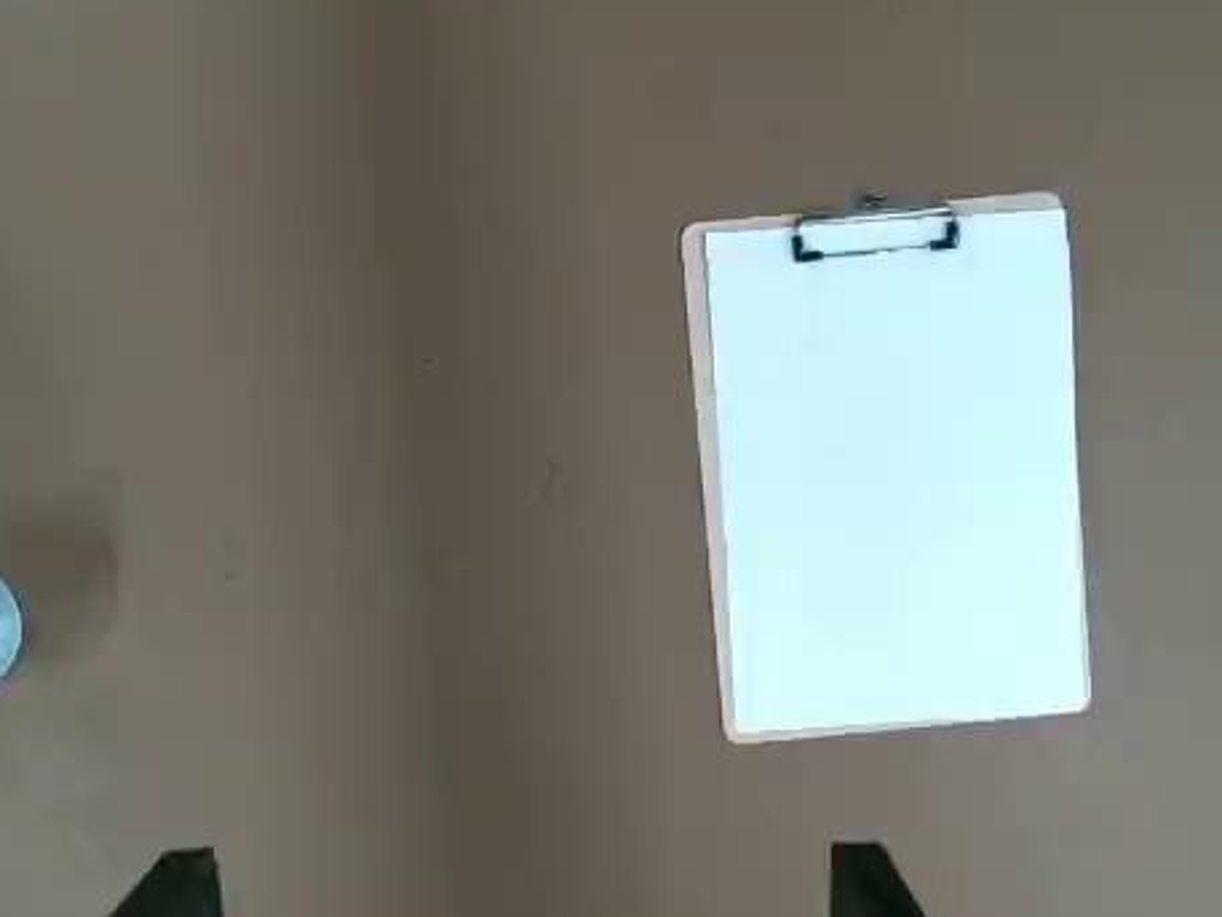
(1) Can the hand, opened 300 mm, get around the clipboard at [883, 348]? Return a boolean.
Solution: True
(2) Please tell me how long the clipboard at [883, 348] is. Answer in mm. Tell me briefly.
Solution: Roughly 316 mm at its longest.
(3) Depth estimate for the clipboard at [883, 348], please. Answer in mm. Tell me briefly.
Solution: Around 611 mm.
